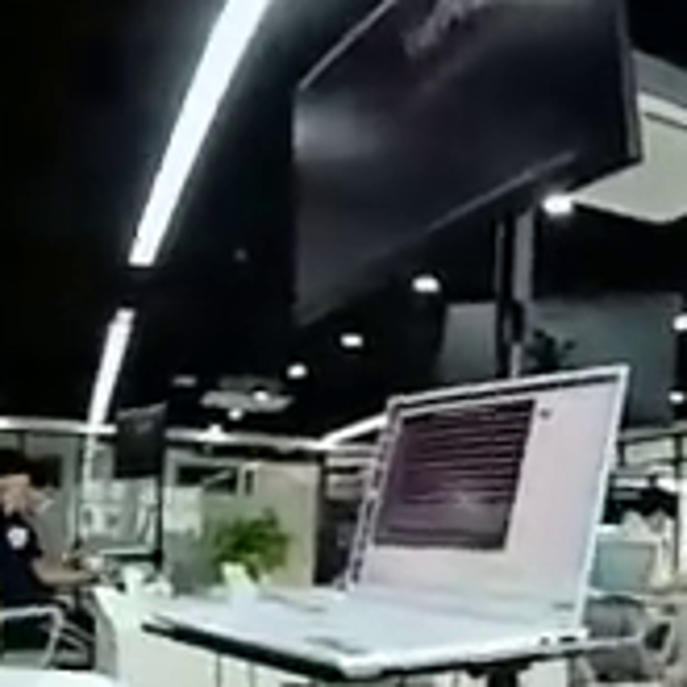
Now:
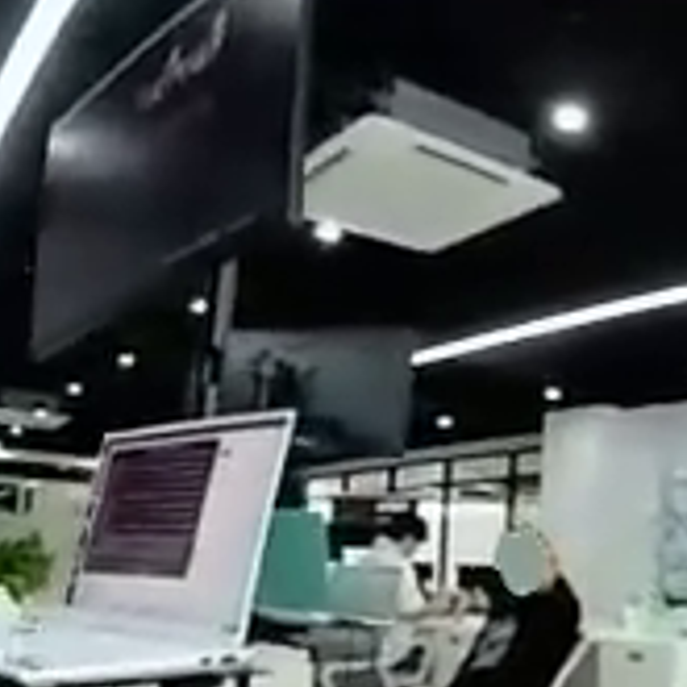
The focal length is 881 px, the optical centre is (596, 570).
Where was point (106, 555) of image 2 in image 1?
[401, 528]
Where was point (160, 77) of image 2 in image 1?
[434, 19]
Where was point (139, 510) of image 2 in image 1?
[438, 478]
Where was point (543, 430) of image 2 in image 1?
out of view
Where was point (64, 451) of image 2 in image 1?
[288, 433]
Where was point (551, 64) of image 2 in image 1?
out of view
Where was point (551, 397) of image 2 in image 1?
out of view
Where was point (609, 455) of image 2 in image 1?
out of view
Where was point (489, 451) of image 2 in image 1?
out of view
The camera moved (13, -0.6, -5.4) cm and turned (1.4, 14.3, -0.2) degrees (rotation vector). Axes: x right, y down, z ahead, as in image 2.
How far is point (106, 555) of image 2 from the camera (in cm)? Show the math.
In image 1: (401, 528)
Lens distortion: too large to triangulate
Estimated depth: about 89.1 cm
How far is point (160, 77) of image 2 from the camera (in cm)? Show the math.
In image 1: (434, 19)
Lens distortion: too large to triangulate
Estimated depth: about 77.3 cm
